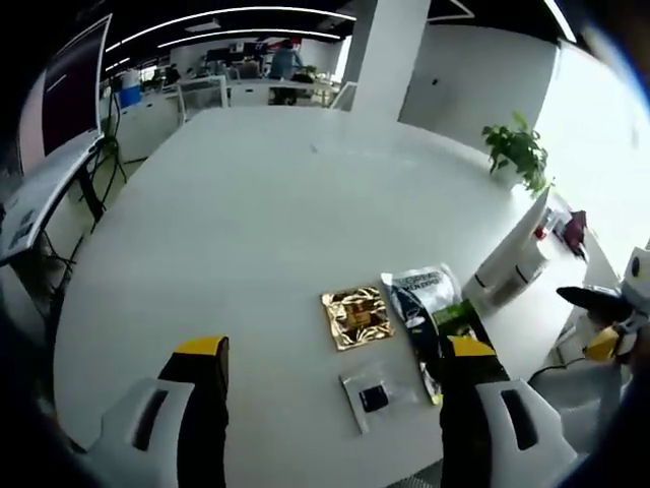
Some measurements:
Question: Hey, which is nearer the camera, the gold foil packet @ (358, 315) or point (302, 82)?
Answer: The gold foil packet @ (358, 315)

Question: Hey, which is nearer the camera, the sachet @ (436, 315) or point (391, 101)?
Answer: The sachet @ (436, 315)

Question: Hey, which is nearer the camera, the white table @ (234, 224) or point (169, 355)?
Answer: Point (169, 355)

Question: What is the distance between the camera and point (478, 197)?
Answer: 502 mm

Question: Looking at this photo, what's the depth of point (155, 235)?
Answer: 230 mm

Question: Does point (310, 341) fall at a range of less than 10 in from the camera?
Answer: Yes

